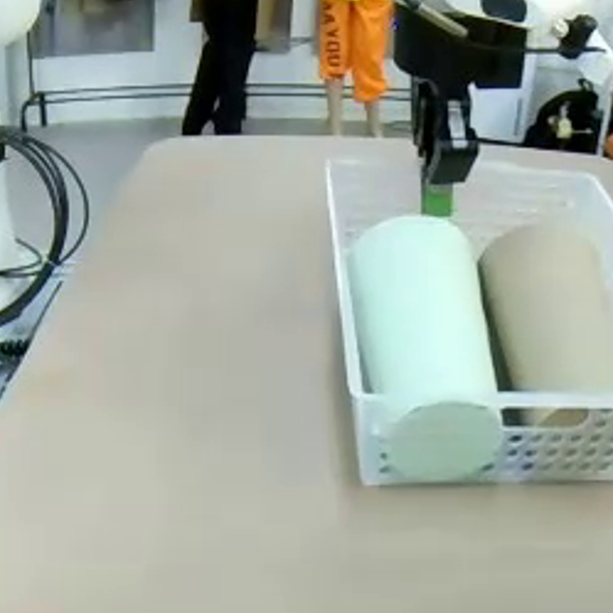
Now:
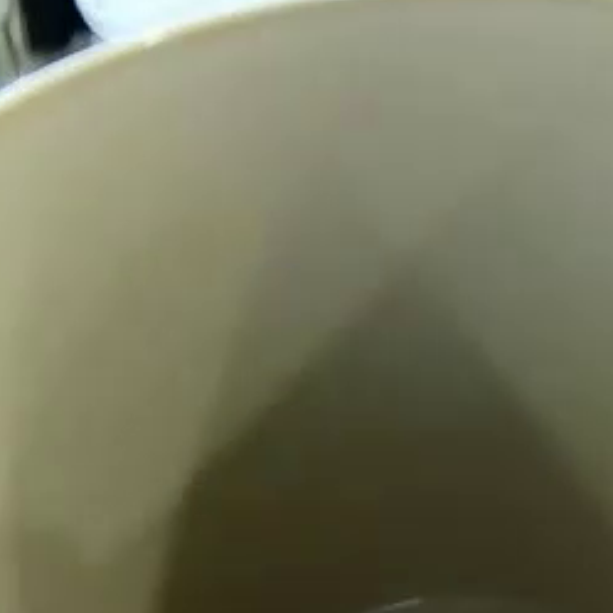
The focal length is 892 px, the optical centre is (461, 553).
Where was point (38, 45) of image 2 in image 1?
out of view
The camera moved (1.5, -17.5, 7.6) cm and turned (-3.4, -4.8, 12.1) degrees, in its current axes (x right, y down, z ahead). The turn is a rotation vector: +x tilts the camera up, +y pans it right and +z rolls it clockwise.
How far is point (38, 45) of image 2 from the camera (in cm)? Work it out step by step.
Match in image 1: out of view, so can't triangulate
Depth by eye ≈ 304.7 cm
